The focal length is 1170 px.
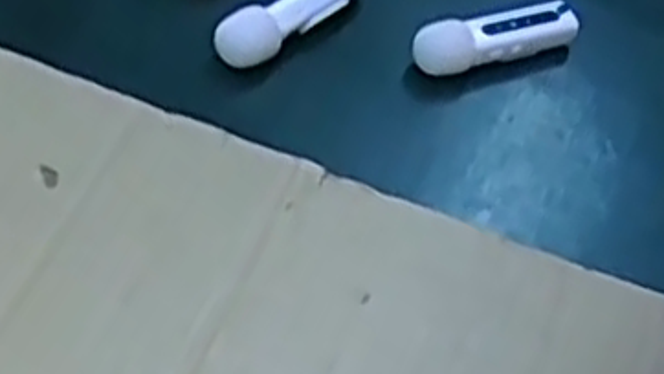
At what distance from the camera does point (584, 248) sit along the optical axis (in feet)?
1.309

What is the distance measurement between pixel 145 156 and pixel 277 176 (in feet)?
0.123

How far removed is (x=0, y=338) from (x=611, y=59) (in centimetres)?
26.1

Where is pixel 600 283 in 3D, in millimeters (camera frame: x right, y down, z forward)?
(77, 28, 331)

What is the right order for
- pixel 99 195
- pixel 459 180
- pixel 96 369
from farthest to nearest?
1. pixel 459 180
2. pixel 99 195
3. pixel 96 369

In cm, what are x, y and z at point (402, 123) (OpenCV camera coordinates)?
(2.6, -2.3, 42.1)

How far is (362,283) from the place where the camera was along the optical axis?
32.6cm

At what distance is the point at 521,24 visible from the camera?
43.9cm

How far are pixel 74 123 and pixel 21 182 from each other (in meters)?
0.024

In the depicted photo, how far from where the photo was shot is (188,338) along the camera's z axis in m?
0.309

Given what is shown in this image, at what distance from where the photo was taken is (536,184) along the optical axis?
16.07 inches

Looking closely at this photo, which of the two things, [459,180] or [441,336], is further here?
[459,180]

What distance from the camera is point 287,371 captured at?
30.7cm

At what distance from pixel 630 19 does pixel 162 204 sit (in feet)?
0.736

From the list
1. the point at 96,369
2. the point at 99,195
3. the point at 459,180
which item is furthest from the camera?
the point at 459,180

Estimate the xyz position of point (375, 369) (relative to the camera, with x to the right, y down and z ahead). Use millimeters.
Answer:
(12, 48, 311)

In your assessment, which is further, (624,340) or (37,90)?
(37,90)

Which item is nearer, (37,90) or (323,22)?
(37,90)

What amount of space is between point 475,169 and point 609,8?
10.5 centimetres

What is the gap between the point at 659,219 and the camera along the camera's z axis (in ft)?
1.338

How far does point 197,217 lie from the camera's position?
0.331 m

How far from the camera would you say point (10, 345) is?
1.003 ft

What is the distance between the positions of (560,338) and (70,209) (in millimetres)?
139
